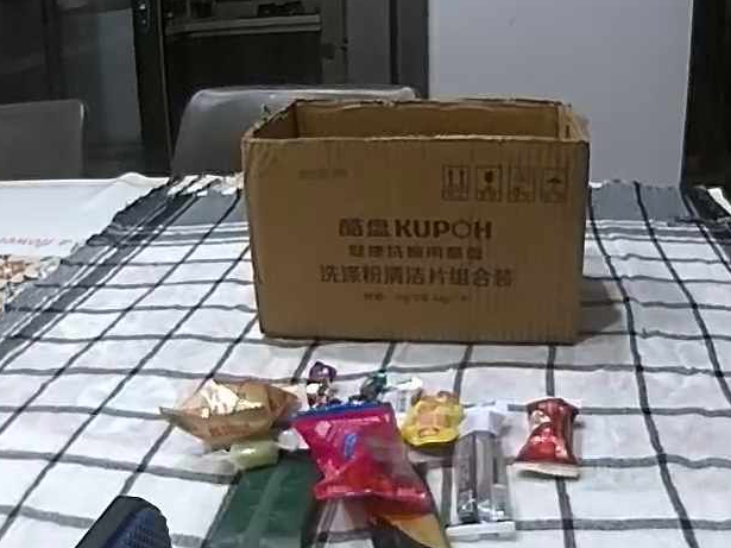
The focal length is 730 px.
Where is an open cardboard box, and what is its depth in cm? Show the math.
Position in the image: (418, 221)
Edge pixels: (247, 215), (585, 223)
Apparent span = √((585 − 247)² + (223 − 215)²) = 338 px
Real span ≈ 22.9 cm
Distance from the camera = focal length × real span ÷ apparent span = 730 × 22.9 ÷ 338 = 49.5 cm
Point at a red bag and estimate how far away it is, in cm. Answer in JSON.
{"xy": [358, 453], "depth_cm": 35.2}
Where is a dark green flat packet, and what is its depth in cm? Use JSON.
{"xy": [259, 510], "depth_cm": 34.4}
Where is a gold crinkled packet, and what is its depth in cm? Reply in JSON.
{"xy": [228, 403], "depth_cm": 38.3}
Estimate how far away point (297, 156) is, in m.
0.467
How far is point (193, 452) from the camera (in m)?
0.402
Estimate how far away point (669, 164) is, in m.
1.662
